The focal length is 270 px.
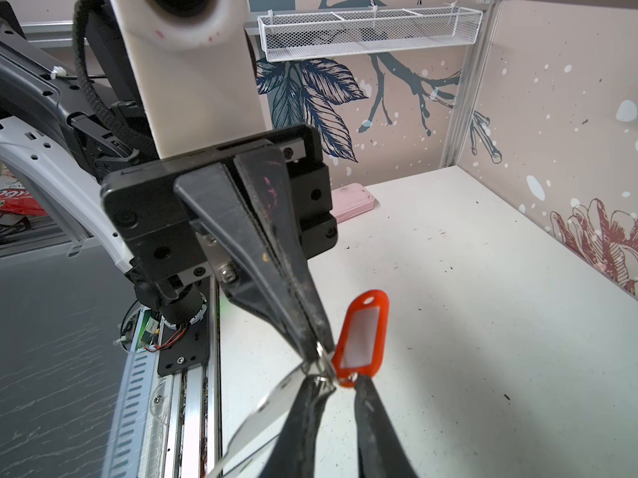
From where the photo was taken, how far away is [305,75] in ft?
2.013

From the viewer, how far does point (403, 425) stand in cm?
34.9

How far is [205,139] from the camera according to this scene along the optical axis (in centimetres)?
13.0

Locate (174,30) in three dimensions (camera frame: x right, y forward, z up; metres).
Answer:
(-0.047, 0.090, 0.064)

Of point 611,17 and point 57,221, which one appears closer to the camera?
point 611,17

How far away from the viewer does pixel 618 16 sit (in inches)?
16.27

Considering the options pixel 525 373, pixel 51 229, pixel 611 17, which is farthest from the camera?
pixel 51 229

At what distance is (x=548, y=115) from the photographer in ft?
1.808

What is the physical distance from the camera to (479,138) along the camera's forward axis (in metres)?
0.734

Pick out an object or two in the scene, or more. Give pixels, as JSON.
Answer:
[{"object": "red key tag", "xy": [361, 331]}]

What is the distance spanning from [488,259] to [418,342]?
0.809 feet

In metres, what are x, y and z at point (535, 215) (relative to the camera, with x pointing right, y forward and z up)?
(0.535, 0.624, 0.054)

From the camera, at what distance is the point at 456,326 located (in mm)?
436

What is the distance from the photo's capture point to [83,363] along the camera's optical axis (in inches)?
17.75

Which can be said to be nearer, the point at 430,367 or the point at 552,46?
the point at 430,367

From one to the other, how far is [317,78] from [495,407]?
0.672 meters

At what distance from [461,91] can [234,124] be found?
81.0 centimetres

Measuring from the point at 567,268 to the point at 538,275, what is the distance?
2.68 inches
